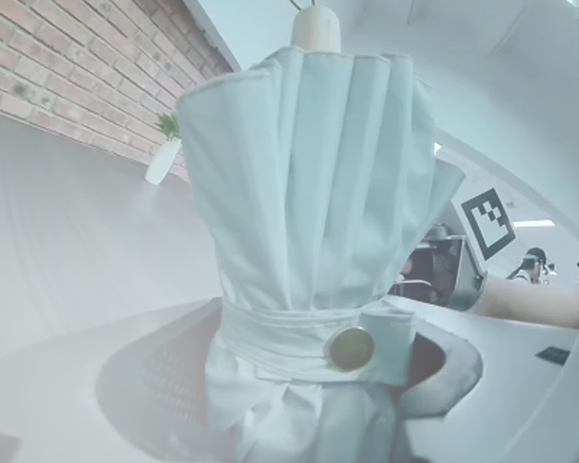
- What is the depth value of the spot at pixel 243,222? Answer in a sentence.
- From the lens, the spot at pixel 243,222 is about 7.2cm away.
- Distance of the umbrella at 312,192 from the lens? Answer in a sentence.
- The umbrella at 312,192 has a depth from the camera of 7.0cm.
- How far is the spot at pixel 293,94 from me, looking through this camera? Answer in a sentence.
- The z-distance from the camera to the spot at pixel 293,94 is 6.3cm.
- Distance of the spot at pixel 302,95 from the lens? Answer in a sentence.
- The range from the camera to the spot at pixel 302,95 is 6.4cm.
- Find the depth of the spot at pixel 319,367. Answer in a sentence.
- From where the picture was taken, the spot at pixel 319,367 is about 7.5cm away.
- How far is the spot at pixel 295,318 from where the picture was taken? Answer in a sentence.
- From the look of it, the spot at pixel 295,318 is 7.5cm from the camera.
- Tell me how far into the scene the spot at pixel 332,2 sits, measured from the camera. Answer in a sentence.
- In this image, the depth of the spot at pixel 332,2 is roughly 105.9cm.
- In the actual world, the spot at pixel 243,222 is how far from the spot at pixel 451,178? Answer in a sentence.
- Measured in 3D, the distance from the spot at pixel 243,222 to the spot at pixel 451,178 is 8.1cm.
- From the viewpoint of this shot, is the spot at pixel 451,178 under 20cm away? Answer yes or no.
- yes
